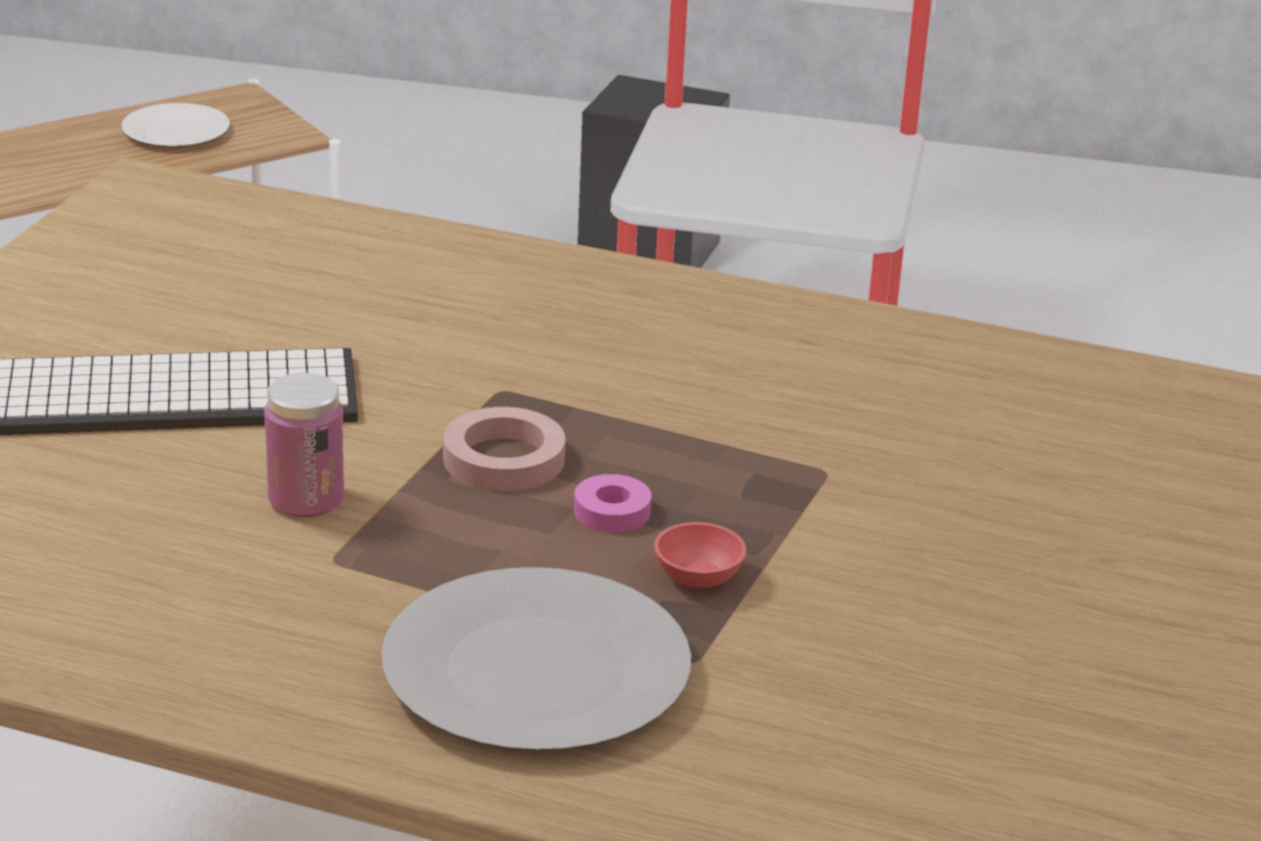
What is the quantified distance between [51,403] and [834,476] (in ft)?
2.46

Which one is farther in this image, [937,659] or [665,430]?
[665,430]

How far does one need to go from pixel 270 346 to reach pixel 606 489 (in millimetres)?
443

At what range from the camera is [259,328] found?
2489 millimetres

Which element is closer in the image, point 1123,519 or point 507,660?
point 507,660

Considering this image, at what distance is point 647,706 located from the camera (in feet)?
6.34

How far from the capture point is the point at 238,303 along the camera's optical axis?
8.314 ft

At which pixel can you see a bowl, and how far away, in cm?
(699, 553), 214.3 cm

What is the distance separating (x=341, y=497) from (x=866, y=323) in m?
0.65

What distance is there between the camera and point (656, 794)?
186.2 centimetres

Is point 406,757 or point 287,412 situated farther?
point 287,412

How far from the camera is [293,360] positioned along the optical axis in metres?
2.40

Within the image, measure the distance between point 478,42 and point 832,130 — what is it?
4.676 ft

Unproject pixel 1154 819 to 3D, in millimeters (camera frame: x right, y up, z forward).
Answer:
(404, -308, 1861)

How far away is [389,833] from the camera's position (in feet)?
9.88

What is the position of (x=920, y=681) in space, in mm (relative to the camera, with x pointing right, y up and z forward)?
(241, -217, 2004)

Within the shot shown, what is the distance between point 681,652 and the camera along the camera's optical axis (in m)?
2.00

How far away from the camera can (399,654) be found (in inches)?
77.89
